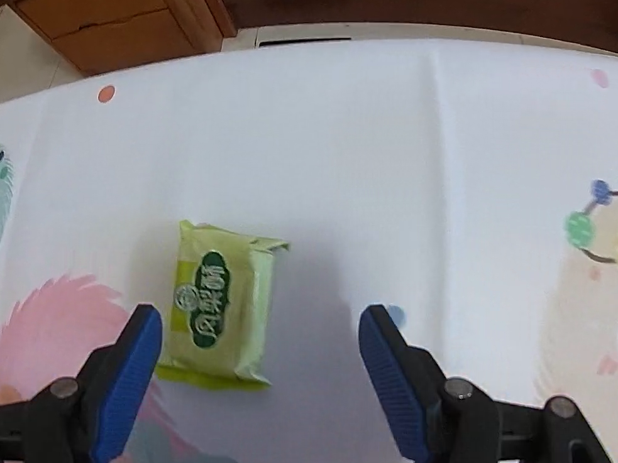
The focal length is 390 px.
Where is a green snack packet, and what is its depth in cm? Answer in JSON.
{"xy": [214, 335], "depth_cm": 14.4}
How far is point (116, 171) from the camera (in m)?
0.20
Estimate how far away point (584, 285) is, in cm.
12.3
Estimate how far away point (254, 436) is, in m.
0.14
